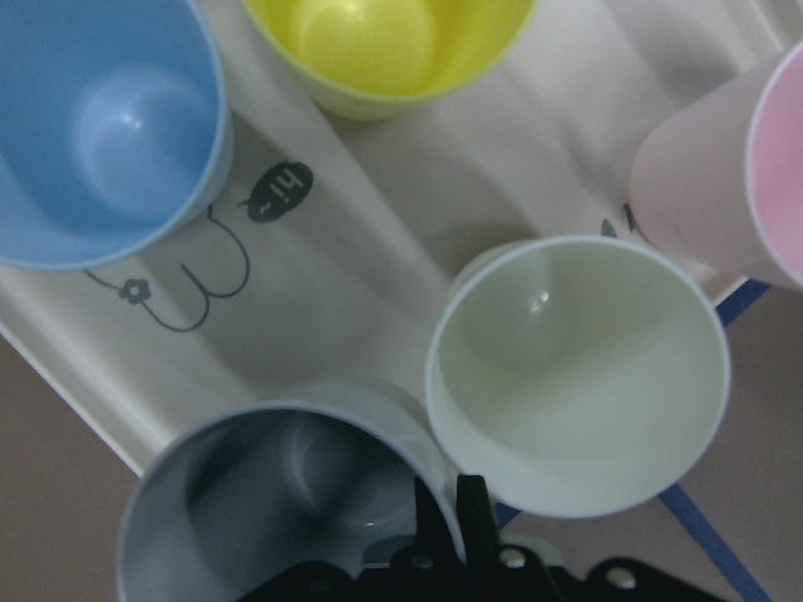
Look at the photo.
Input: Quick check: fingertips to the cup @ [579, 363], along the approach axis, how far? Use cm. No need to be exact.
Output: 6
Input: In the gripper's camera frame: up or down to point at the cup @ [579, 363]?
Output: up
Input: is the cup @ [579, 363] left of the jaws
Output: No
